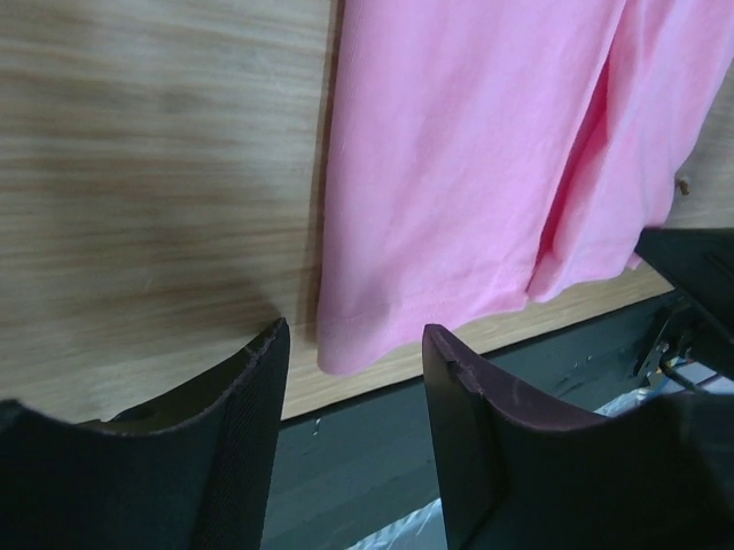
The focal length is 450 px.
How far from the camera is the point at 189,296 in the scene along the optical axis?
0.13 meters

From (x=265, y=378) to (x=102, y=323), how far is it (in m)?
0.04

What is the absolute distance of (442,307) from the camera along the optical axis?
181 mm

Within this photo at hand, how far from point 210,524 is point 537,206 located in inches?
6.58

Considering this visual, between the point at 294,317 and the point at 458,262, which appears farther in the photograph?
the point at 458,262

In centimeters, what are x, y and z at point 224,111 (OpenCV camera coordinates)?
(-3.5, -4.0, 10.8)

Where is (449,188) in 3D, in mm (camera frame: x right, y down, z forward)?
(28, -31, 158)

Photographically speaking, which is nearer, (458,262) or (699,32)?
(458,262)

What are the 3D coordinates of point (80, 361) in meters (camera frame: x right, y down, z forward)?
(-0.075, 0.022, 0.116)

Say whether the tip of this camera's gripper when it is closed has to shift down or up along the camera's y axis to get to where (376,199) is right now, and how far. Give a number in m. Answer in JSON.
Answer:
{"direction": "up", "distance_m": 0.042}

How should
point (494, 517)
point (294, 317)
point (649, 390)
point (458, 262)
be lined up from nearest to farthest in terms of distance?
point (494, 517), point (294, 317), point (458, 262), point (649, 390)

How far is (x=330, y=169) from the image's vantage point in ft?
0.41

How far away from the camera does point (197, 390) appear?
8.9 centimetres

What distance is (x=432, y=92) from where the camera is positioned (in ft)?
0.45

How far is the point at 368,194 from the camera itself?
0.13 meters

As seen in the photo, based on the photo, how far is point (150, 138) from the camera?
102 millimetres

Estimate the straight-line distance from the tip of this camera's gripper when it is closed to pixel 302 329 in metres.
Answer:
0.02

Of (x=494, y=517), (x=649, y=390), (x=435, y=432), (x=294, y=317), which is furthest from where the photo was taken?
(x=649, y=390)

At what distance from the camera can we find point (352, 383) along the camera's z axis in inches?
7.31

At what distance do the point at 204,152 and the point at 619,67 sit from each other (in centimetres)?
16.7

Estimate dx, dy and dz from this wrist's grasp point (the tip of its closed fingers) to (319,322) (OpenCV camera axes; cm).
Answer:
(-1.3, -0.3, 0.4)

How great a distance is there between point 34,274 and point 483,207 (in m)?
0.14

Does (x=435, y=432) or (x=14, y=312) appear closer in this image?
(x=14, y=312)

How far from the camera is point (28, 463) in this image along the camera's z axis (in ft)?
0.12

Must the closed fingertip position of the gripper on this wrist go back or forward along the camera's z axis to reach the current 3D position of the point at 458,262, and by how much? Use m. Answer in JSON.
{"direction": "forward", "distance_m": 0.027}

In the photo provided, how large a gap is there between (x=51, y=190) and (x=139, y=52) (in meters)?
0.04

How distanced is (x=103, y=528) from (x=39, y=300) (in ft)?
0.25
